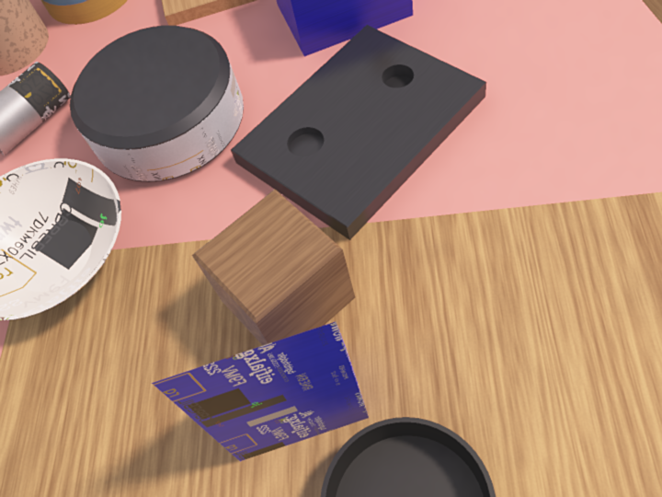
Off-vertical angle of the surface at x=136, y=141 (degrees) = 45
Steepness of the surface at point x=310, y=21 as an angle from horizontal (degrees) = 90
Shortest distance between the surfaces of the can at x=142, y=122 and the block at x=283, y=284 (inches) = 2.7
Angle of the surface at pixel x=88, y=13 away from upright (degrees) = 0
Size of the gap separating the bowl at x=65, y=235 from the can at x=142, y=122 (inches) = 0.3
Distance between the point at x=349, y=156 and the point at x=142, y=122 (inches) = 4.0
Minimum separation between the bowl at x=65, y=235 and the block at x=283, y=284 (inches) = 2.0
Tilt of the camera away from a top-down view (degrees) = 32
